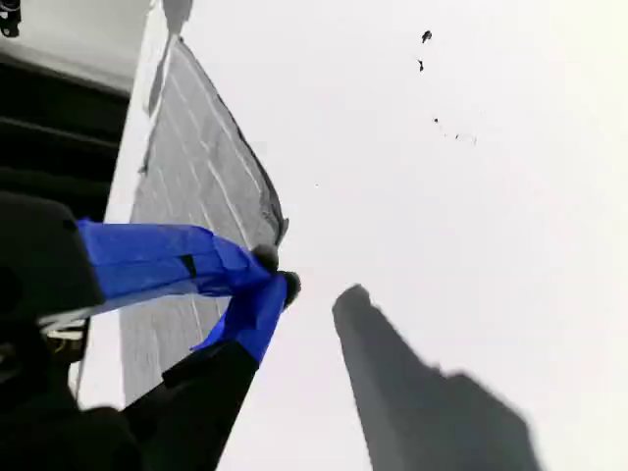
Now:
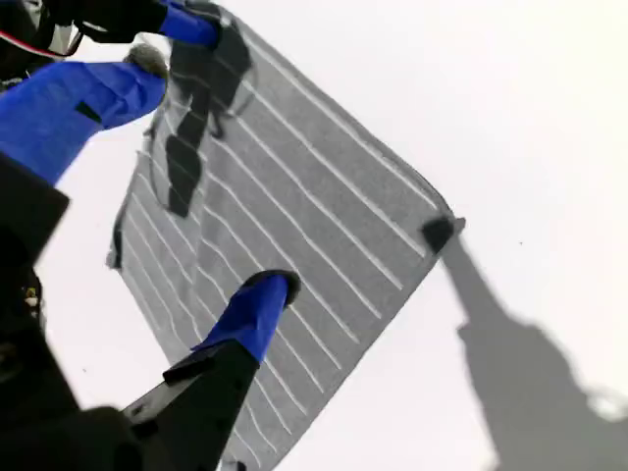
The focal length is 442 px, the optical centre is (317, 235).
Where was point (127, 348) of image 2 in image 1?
[109, 374]
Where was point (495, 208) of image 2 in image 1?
[301, 160]
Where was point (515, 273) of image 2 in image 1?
[309, 228]
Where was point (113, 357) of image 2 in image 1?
[103, 384]
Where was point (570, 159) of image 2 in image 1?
[349, 87]
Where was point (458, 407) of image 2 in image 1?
[264, 403]
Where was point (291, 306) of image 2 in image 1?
[184, 306]
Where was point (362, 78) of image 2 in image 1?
[239, 65]
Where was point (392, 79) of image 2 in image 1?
[253, 58]
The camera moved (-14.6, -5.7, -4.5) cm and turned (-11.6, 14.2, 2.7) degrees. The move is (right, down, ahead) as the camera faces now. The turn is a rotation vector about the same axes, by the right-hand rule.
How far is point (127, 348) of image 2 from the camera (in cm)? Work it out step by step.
In image 1: (109, 374)
Lens distortion: small
Corrected for the turn = (109, 374) rotated by (11.6, -14.2, -2.7) degrees = (-25, 308)
Parallax in x = -25 - 127 = -152 px
Pixels from centre = -25 - 317 = -342 px
Depth = (focal length * move right - pixels from centre * move ahead) / parallax = (442 * (-14.6) - (-342) * (-4.5)) / (-152) = (-6453.2 - 1539) / (-152) = -7992.2 / (-152) = 52.6 cm
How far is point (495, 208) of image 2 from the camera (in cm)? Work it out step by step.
In image 1: (301, 160)
Lens distortion: small
Corrected for the turn = (301, 160) rotated by (11.6, -14.2, -2.7) degrees = (177, 61)
Parallax in x = 177 - 495 = -318 px
Pixels from centre = 177 - 317 = -140 px
Depth = (focal length * move right - pixels from centre * move ahead) / parallax = (442 * (-14.6) - (-140) * (-4.5)) / (-318) = (-6453.2 - 630) / (-318) = -7083.2 / (-318) = 22.3 cm
